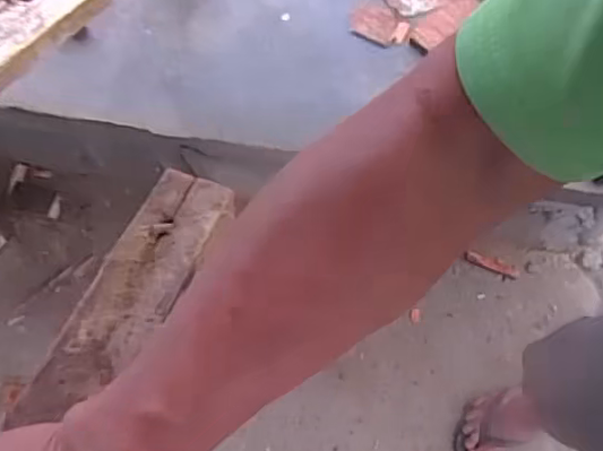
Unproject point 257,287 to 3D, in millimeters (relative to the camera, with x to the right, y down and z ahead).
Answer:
(-17, 27, 281)

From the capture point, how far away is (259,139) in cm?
97.8

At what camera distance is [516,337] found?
126.8 cm

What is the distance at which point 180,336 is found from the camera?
0.291 metres

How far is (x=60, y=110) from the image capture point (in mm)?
979

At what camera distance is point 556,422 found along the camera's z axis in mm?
780

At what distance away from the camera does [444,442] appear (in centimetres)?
121.8

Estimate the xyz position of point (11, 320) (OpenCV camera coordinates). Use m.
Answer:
(-0.555, 0.195, 1.403)

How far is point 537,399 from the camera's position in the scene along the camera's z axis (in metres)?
0.782

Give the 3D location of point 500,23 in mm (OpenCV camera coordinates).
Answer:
(73, -72, 240)

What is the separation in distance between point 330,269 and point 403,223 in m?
0.036

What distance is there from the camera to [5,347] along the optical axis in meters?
1.378

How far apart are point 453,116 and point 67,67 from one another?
0.856 metres

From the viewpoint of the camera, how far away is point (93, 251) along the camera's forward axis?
1445mm
